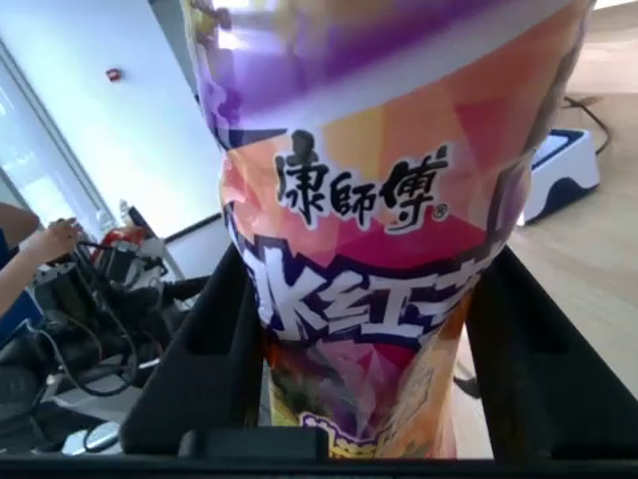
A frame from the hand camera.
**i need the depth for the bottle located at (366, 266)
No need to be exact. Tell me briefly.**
It's roughly 73 mm from the lens.

